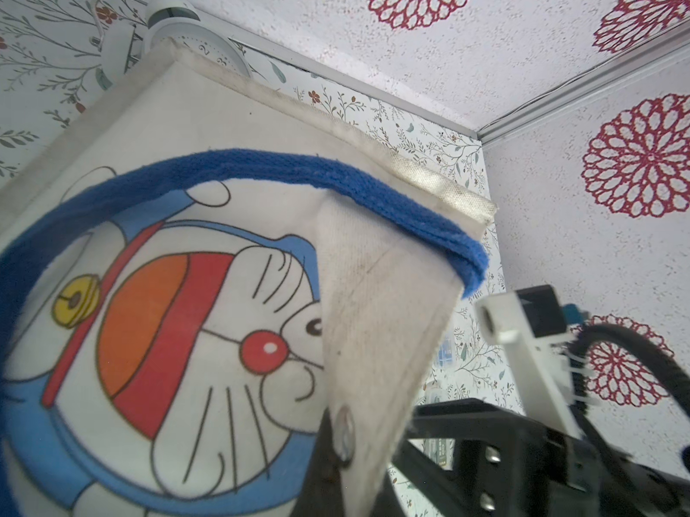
### Can you tell how far the spot at pixel (93, 288) is from the camera? I need it in centimetres. Format: JSON
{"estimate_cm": 11.3}

### Is the spot at pixel (133, 419) more remote from the camera than the spot at pixel (384, 465)? Format: JSON
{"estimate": true}

### Looking at this photo, would you say the spot at pixel (116, 349) is nearer to the camera than the spot at pixel (354, 97)? Format: JSON
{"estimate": true}

### What is the true 3D distance from the spot at pixel (354, 97) to the spot at pixel (503, 27)? I need it in centimetres. Format: JSON
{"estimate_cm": 25.4}

### Could you work out the distance between the spot at pixel (116, 349) and the spot at pixel (384, 465)? I need it in centimetres. Format: JSON
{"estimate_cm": 9.8}

